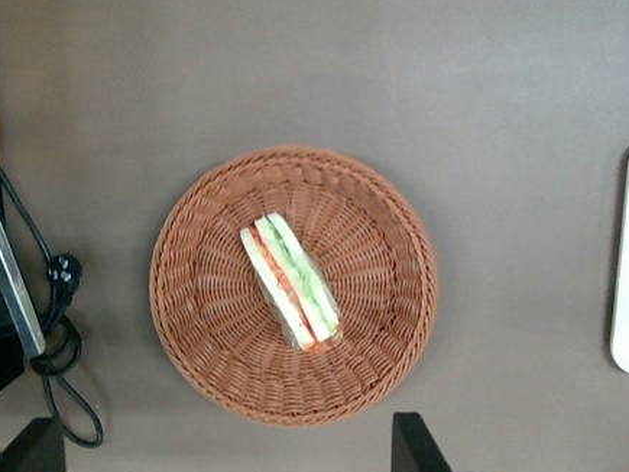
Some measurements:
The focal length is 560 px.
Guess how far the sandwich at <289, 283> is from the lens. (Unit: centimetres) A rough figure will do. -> 54 centimetres.
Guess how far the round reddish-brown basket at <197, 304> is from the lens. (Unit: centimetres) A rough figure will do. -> 62 centimetres.
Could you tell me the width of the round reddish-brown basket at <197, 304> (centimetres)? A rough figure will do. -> 29 centimetres.
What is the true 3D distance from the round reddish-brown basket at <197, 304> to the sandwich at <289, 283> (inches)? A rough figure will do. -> 5 inches.
